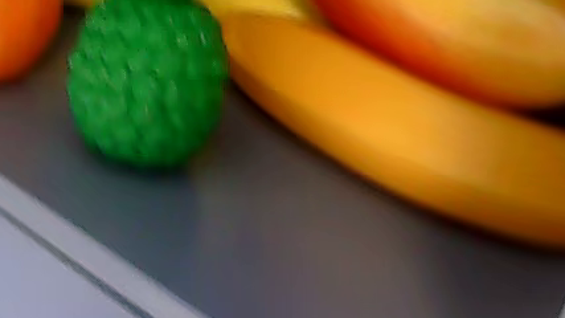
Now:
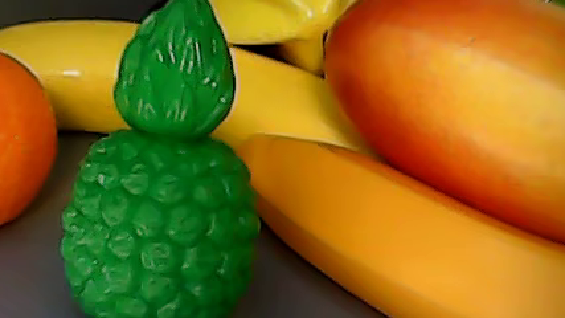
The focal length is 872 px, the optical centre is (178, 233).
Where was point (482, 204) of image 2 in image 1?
[412, 65]
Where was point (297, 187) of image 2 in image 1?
[263, 51]
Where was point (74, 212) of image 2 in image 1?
[78, 55]
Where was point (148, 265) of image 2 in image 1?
[138, 97]
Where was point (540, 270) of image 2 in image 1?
[451, 115]
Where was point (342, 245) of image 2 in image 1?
[296, 96]
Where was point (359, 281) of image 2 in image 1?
[309, 125]
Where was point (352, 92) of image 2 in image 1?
out of view
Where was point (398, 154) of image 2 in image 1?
[347, 24]
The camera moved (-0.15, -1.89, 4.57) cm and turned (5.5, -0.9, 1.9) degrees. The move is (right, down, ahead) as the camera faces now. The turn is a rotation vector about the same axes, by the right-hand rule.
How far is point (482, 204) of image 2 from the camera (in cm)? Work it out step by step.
In image 1: (412, 65)
Lens distortion: too large to triangulate
Estimated depth: about 19.1 cm
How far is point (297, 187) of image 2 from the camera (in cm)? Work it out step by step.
In image 1: (263, 51)
Lens distortion: small
Without the rotation = (263, 51) rotated by (-5.5, 0.9, -1.9) degrees = (271, 134)
Disparity in y = 134 - 187 = -53 px
Pixels from centre = 134 - 233 = -99 px
Depth = (focal length * move down - pixels from centre * move ahead) / disparity = (872 * (-1.89) - (-99) * 4.57) / (-53) = (-1648.08 - (-452.43)) / (-53) = -1195.65 / (-53) = 22.6 cm
